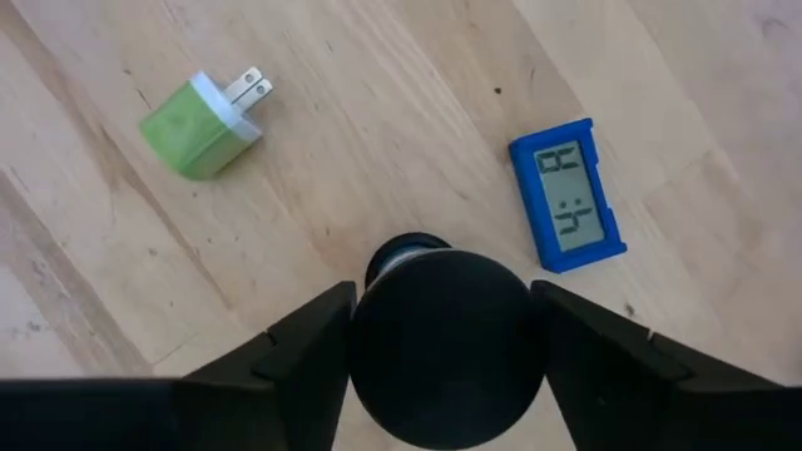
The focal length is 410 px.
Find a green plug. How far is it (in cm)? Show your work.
Pixel: (206, 119)
Opposite edges: (164, 159), (261, 76)
Span in pixels = √((261 - 164)² + (159 - 76)²) = 128 px
Real span ≈ 5.2 cm
Depth = focal length × real span / span in pixels = 410 × 5.2 / 128 = 16.7 cm
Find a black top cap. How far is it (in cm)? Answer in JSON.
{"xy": [447, 345], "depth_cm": 9.3}
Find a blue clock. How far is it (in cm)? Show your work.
Pixel: (567, 194)
Opposite edges: (548, 129), (585, 265)
Span in pixels = √((585 - 548)² + (265 - 129)²) = 141 px
Real span ≈ 6.2 cm
Depth = focal length × real span / span in pixels = 410 × 6.2 / 141 = 18.0 cm
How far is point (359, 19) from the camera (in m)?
0.188
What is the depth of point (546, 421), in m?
0.199
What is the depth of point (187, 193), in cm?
18.7
